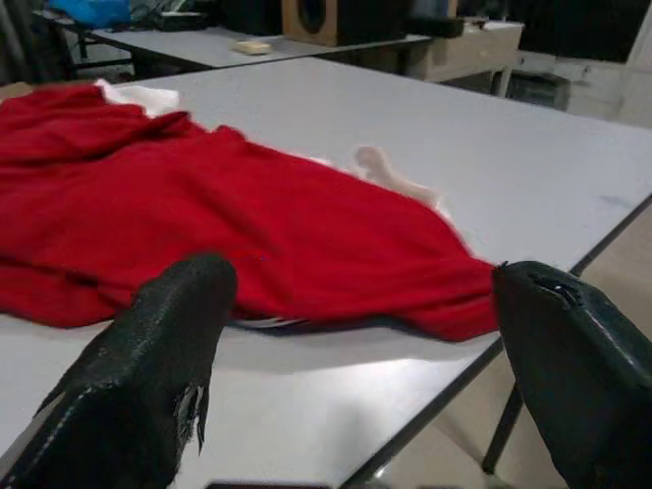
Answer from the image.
Okay, the spot at pixel 203,140 versus the spot at pixel 324,324: which one's closer to the camera?

spot at pixel 324,324

Find the distance between the spot at pixel 69,24 and the camera. Measure in millimeters. Roughly is fine. Digits only.

1320

Depth comparison between the spot at pixel 48,321 and the spot at pixel 126,113: which is farther?

spot at pixel 126,113

Nearer to camera: the spot at pixel 294,225, or the spot at pixel 239,473?

spot at pixel 239,473

How far does the spot at pixel 126,113 sit from the spot at pixel 69,24 in millimeters? Roughly is fine. Digits only.

1277

